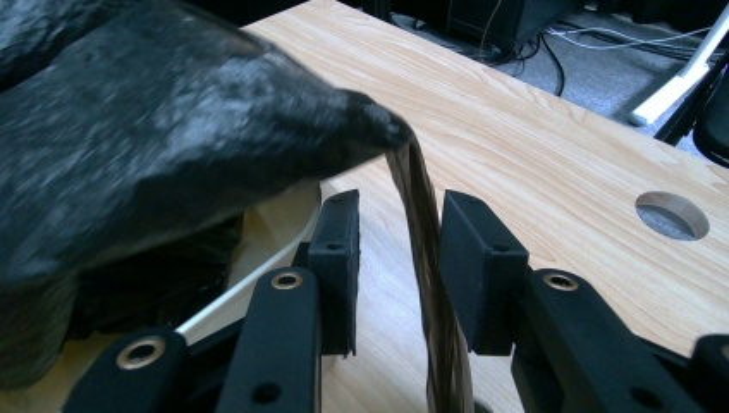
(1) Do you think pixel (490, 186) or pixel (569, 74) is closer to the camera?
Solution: pixel (490, 186)
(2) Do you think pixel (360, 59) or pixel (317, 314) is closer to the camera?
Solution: pixel (317, 314)
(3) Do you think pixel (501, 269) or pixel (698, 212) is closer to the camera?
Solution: pixel (501, 269)
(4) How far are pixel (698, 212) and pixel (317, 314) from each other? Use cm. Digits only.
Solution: 35.8
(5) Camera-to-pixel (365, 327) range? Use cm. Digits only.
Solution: 24.6
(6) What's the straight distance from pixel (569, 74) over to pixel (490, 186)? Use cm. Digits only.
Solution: 148.0
